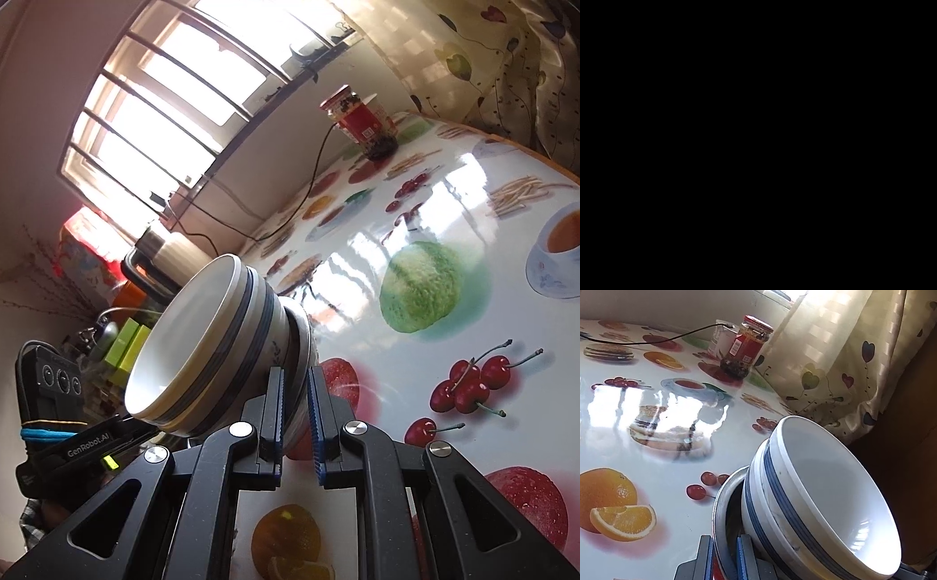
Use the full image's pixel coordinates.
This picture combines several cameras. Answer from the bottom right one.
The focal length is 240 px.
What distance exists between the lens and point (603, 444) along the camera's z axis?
19.6cm

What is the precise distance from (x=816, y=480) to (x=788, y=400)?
1.804 ft

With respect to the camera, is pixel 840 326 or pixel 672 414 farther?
pixel 840 326

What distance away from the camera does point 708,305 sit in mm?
577

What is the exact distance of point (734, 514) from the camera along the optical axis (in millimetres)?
121

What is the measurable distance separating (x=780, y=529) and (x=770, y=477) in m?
0.023

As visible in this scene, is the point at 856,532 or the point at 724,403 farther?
the point at 724,403

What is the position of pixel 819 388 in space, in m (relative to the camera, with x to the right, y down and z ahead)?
(0.172, -0.135, 0.646)

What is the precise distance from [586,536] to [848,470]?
201 millimetres

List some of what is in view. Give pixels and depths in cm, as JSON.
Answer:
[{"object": "wider metal bowl", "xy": [724, 501], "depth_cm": 12.0}, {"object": "table", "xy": [616, 439], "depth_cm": 21.0}, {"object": "jar", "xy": [743, 347], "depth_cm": 46.4}]

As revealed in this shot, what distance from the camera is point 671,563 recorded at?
15.0 cm

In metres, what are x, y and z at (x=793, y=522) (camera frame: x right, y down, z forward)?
(0.015, 0.034, 0.089)

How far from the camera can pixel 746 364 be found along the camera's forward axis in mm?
491

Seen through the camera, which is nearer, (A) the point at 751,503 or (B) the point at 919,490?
(A) the point at 751,503

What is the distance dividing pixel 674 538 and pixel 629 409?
0.170 m

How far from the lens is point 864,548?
0.133 meters

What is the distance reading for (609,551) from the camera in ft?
0.422

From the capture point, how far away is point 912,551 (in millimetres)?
779
